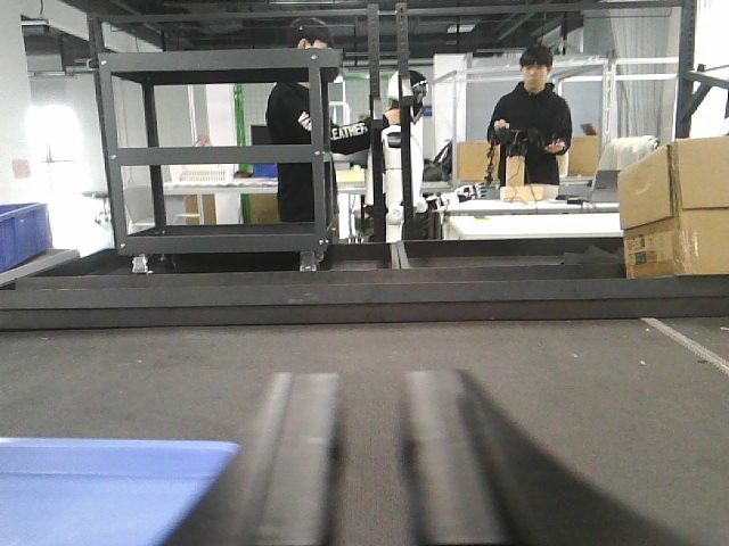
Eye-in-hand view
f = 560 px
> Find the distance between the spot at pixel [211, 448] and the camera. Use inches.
24.2 inches
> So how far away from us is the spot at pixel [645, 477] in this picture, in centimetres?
58.5 centimetres
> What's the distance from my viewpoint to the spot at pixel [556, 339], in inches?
38.2 inches
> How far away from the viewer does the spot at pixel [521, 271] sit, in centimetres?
126.9 centimetres
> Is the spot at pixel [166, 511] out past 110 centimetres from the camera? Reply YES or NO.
NO
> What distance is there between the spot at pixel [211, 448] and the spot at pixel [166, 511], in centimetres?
8.0 centimetres
